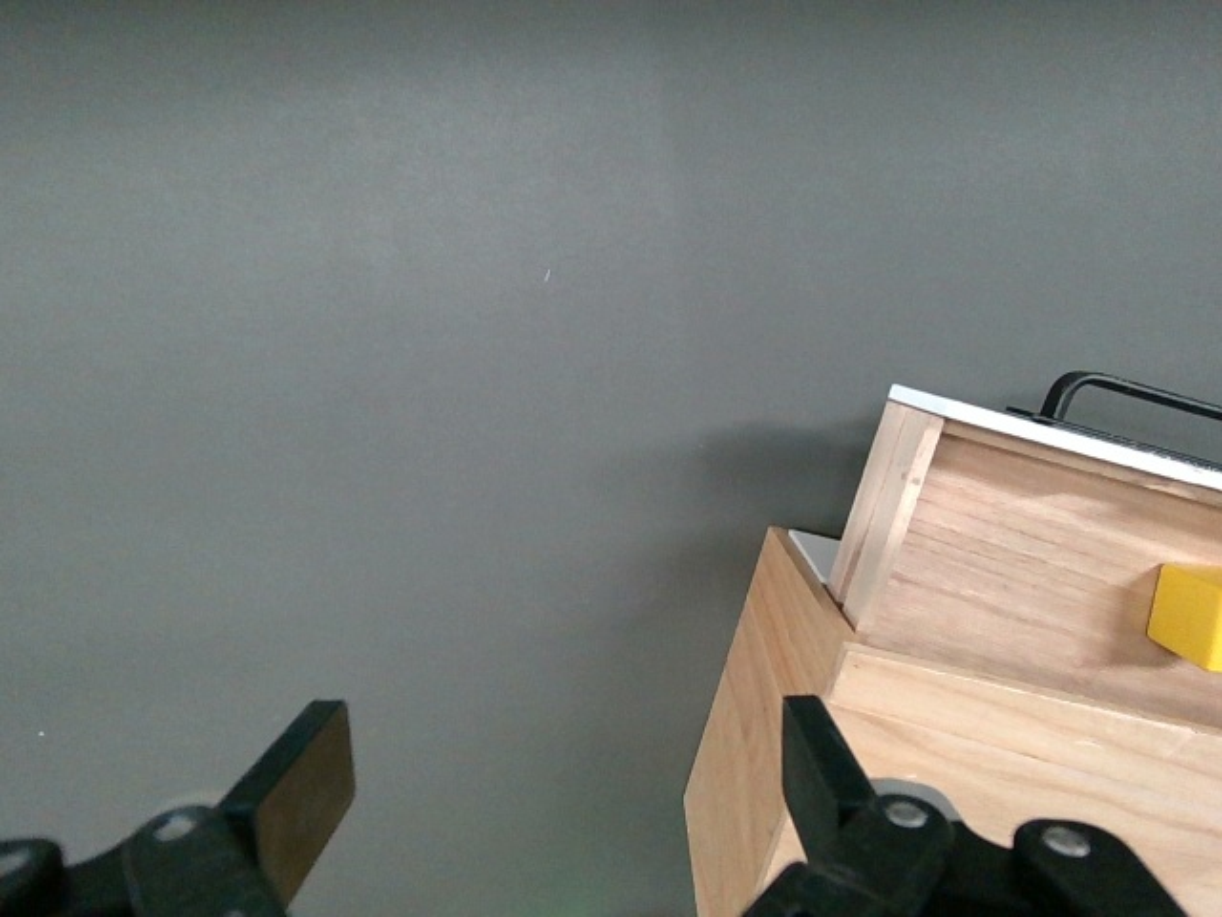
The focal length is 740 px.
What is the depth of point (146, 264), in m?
0.537
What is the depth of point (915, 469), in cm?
39.0
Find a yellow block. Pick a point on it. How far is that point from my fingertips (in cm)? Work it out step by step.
Where the fingertips would meet: pixel (570, 746), depth ≈ 16.4 cm
Yellow block: pixel (1186, 619), depth ≈ 43.5 cm
Ahead = object depth - fingertip depth = 43.5 - 16.4 = 27.1 cm
Right of the fingertips ≈ 34.8 cm
Down from the fingertips ≈ 2.9 cm
Total distance = √(ahead² + right² + down²) = √(27.1² + 34.8² + 2.9²) = 44.2 cm
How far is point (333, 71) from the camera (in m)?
0.506
